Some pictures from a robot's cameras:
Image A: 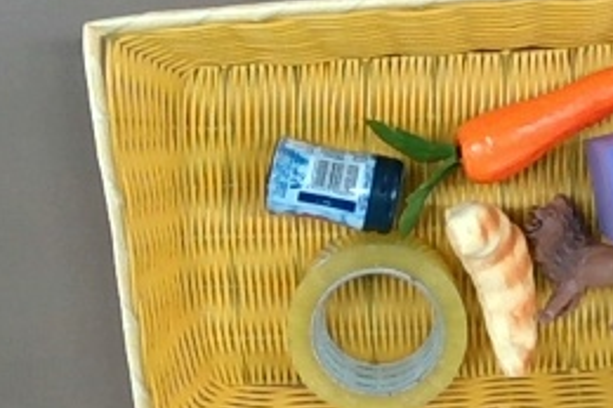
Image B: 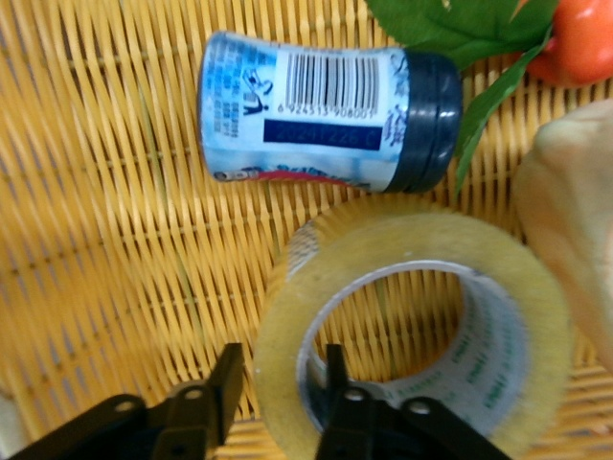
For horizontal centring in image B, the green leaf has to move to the left.
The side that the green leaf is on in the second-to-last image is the right.
